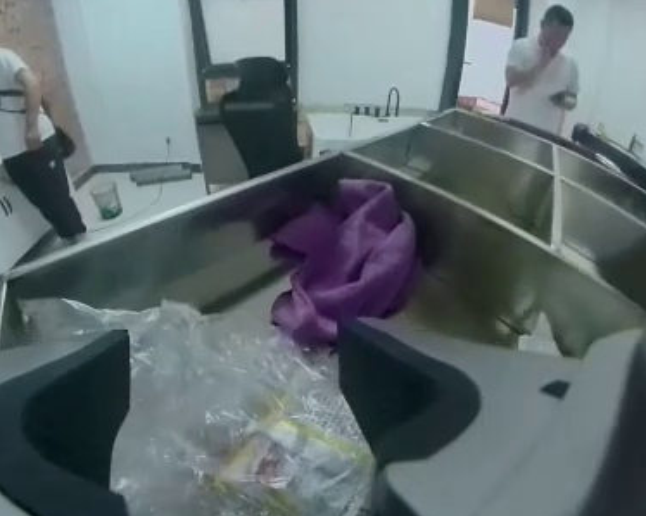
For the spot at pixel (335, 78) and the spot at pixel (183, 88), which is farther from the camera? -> The spot at pixel (335, 78)
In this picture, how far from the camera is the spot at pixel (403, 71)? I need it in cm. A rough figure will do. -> 235cm
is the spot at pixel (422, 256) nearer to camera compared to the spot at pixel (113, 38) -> Yes
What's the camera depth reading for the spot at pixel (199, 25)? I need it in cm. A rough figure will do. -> 159cm
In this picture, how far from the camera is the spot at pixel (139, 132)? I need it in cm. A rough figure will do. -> 194cm
